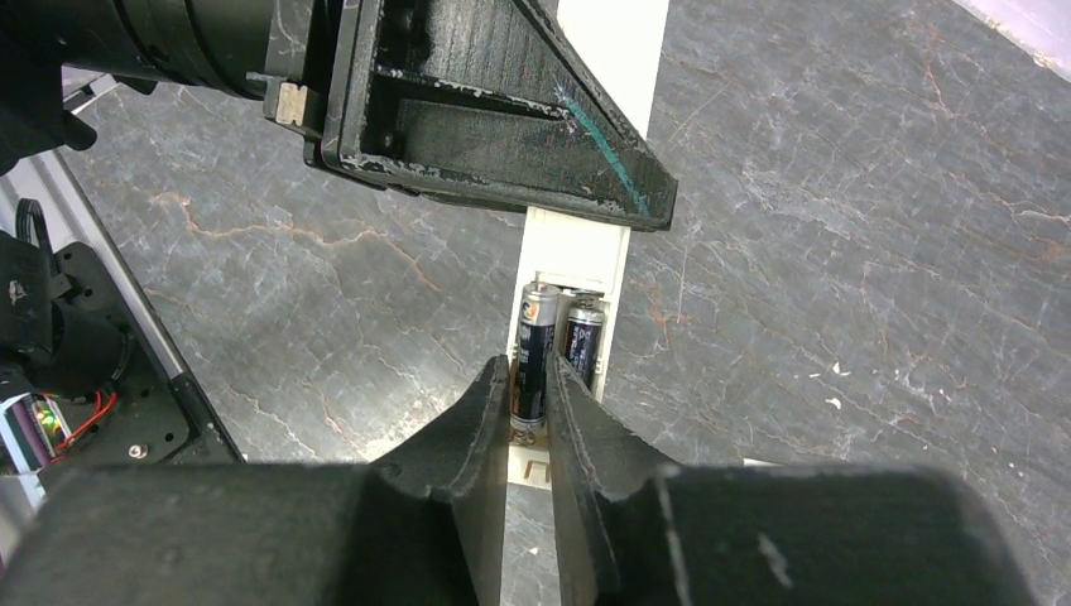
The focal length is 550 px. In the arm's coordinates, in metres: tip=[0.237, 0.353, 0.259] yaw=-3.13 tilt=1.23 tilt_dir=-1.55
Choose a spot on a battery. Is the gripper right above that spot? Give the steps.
Battery: at (541, 293)
Where the gripper would land: (527, 367)
Offset right in the image ~ 0.004 m
Offset up in the image ~ 0.019 m
Image right, in the arm's axes = (cos(yaw), sin(yaw)) = (cos(-3.13), sin(-3.13)) = (-1.000, -0.012)
Image up, in the arm's axes = (-sin(yaw), cos(yaw)) = (0.012, -1.000)
Move = offset right * image right + offset up * image up = 0.004 * (-1.000, -0.012) + 0.019 * (0.012, -1.000) = (-0.004, -0.019) m
New position = tip + move = (0.237, 0.353) + (-0.004, -0.019) = (0.233, 0.334) m
Length of the move = sqrt((-0.004)**2 + (-0.019)**2) = 0.019 m
Lined up (within 0.02 m)? 0.019 < 0.02, so yes
